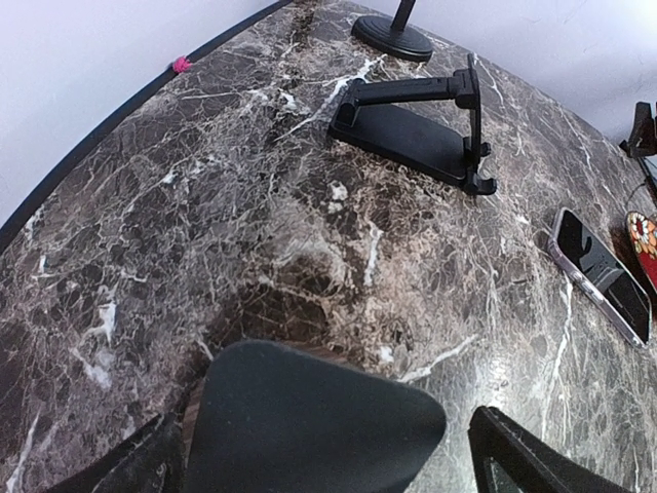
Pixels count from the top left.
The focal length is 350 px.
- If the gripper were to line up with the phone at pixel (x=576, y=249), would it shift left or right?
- right
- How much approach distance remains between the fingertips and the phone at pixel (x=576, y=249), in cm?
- 16.5 cm
